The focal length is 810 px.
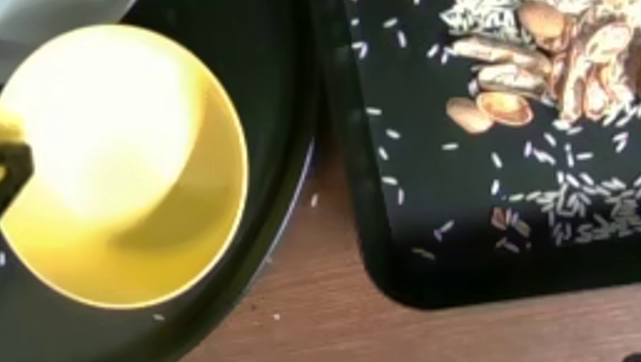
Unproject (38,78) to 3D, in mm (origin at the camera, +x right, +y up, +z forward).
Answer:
(-125, 45, 343)

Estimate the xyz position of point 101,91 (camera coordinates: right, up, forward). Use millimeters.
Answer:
(-101, 41, 360)

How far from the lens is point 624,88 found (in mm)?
348

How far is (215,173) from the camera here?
0.37m

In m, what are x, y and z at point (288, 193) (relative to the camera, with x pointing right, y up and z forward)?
(-0.015, -0.005, 0.361)

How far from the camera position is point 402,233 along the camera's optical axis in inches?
14.66

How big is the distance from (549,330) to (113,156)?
0.21m

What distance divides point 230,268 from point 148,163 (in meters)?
0.06

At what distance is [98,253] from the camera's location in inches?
14.60

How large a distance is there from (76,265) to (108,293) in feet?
0.08

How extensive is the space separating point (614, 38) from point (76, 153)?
23.9 cm

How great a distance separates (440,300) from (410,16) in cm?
12.2

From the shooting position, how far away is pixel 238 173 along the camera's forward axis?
34.4cm

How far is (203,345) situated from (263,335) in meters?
0.03

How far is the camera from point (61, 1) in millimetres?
378

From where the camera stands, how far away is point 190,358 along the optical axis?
1.301 ft

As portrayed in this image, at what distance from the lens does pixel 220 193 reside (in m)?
0.36

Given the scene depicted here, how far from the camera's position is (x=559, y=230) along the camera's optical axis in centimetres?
36.3
